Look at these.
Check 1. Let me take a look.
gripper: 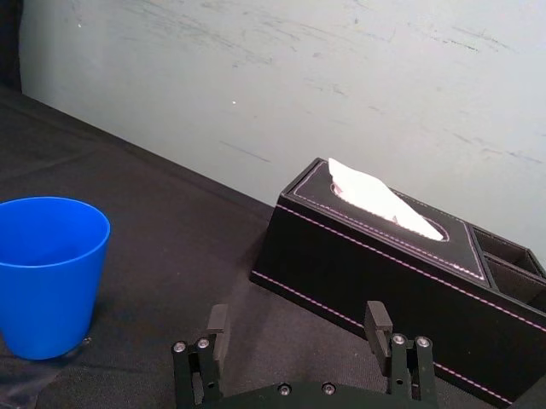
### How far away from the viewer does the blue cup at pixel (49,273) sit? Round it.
About 16 centimetres

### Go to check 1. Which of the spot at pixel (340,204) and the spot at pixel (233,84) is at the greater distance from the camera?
The spot at pixel (233,84)

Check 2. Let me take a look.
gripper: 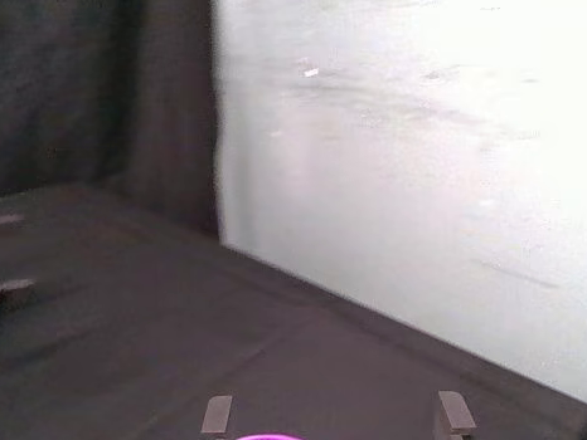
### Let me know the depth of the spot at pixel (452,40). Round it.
About 63 centimetres

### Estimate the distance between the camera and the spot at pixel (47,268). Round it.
About 58 centimetres

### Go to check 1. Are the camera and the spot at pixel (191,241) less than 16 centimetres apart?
No

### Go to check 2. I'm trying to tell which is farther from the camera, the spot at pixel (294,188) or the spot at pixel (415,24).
The spot at pixel (294,188)

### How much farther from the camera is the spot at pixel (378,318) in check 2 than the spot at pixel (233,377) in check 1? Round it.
25 centimetres

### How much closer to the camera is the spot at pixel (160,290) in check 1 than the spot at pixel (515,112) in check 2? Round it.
33 centimetres

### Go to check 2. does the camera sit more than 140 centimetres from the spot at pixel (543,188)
No

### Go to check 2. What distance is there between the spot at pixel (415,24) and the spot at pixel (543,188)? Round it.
About 27 centimetres

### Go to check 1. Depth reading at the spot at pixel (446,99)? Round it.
About 56 centimetres

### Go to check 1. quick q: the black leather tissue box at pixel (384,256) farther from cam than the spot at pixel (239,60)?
No

